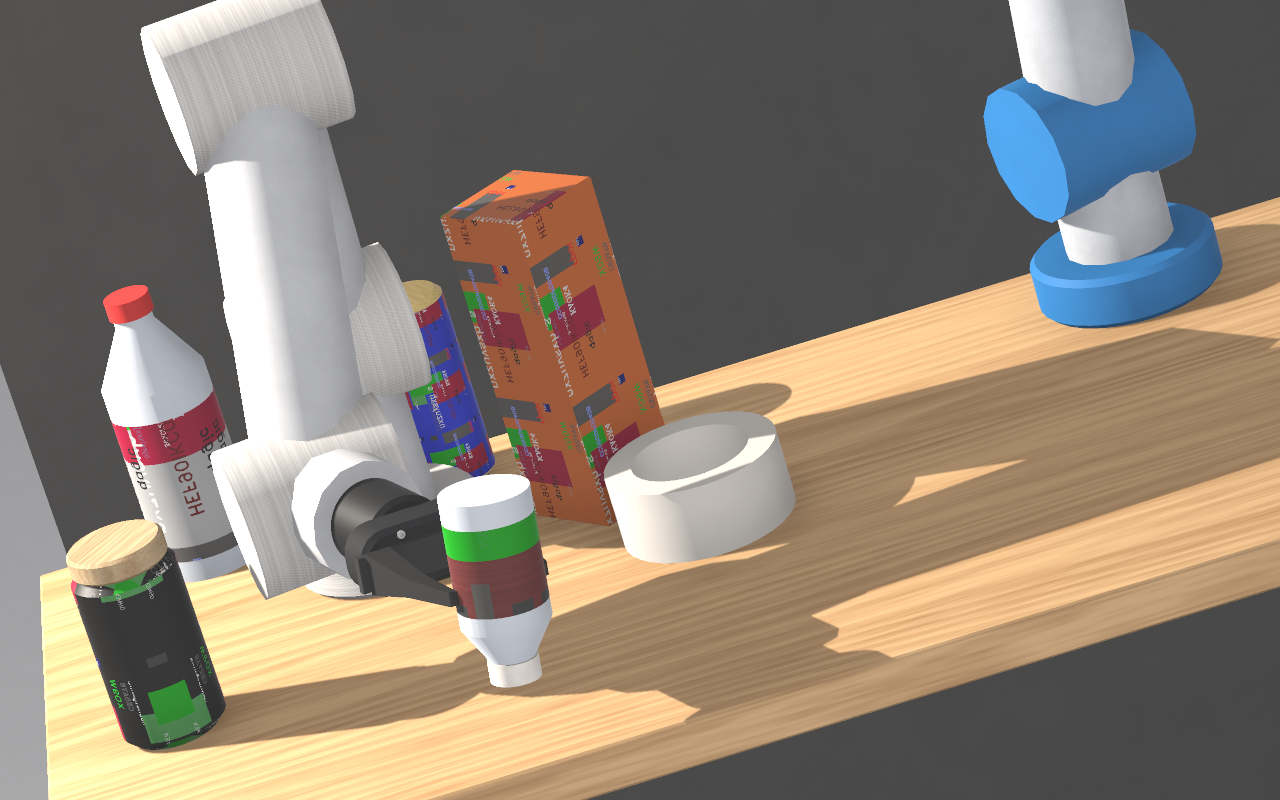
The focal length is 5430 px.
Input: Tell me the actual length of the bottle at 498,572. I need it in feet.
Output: 0.4 feet
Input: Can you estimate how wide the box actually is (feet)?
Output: 0.3 feet
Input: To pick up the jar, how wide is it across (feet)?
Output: 0.2 feet
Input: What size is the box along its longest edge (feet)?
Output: 0.8 feet
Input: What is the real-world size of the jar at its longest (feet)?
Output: 0.5 feet
